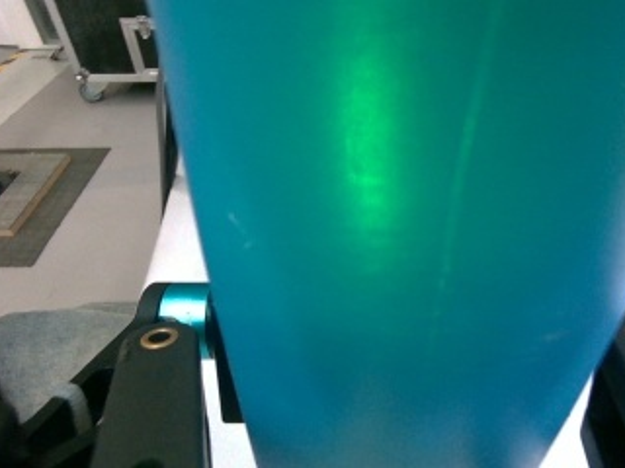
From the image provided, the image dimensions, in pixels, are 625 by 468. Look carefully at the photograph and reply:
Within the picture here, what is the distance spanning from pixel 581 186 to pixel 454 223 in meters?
0.013

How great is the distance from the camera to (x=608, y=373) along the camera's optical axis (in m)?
0.069

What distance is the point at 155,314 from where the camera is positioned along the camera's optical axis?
85 mm

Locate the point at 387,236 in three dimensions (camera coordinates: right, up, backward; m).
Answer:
(0.008, 0.000, -0.047)

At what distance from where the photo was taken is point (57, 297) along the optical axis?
1.174 metres

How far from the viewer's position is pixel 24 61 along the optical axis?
243.3 centimetres

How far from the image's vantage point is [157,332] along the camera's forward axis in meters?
0.077

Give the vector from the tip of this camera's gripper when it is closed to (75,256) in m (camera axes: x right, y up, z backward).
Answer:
(-0.724, -0.061, -1.184)

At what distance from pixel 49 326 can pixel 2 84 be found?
8.030 ft

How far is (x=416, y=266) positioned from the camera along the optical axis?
0.049 metres

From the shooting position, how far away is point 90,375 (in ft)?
0.247

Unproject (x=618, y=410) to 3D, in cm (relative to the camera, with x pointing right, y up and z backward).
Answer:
(5.1, -3.0, -6.9)

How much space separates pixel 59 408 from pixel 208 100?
0.193 feet

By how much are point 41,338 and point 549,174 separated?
404 millimetres

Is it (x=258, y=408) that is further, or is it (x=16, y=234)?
(x=16, y=234)

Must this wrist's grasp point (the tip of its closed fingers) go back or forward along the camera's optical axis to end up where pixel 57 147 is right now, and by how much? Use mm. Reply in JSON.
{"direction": "forward", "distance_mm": 1664}

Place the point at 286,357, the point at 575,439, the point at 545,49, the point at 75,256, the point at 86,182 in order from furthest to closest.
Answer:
the point at 86,182 → the point at 75,256 → the point at 575,439 → the point at 286,357 → the point at 545,49

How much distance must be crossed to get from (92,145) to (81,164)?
145 millimetres

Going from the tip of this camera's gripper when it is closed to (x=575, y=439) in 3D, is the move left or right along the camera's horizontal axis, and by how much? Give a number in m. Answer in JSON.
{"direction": "right", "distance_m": 0.106}

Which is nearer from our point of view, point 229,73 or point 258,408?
point 229,73

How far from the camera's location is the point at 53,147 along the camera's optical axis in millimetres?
1776

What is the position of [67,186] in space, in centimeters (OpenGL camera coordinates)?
(-89.2, 17.5, -157.6)

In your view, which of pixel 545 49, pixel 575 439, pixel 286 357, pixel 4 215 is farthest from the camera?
pixel 4 215

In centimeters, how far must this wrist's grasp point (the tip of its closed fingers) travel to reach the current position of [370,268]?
6.3

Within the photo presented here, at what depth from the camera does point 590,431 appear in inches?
2.92

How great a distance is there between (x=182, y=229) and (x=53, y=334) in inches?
6.25

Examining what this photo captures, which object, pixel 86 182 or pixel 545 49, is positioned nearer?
pixel 545 49
